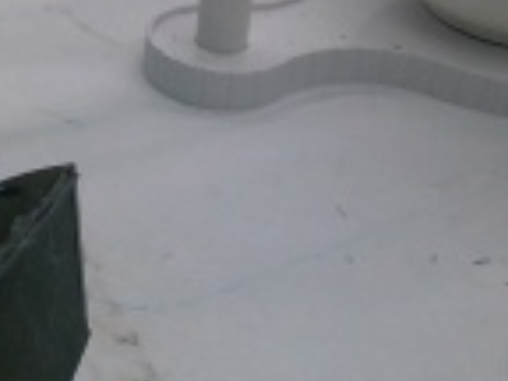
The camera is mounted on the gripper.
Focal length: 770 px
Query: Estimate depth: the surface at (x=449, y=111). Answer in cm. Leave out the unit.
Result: 30.5
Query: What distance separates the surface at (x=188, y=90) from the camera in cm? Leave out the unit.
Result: 28.5
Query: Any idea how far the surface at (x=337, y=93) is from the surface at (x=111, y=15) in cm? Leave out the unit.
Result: 10.7
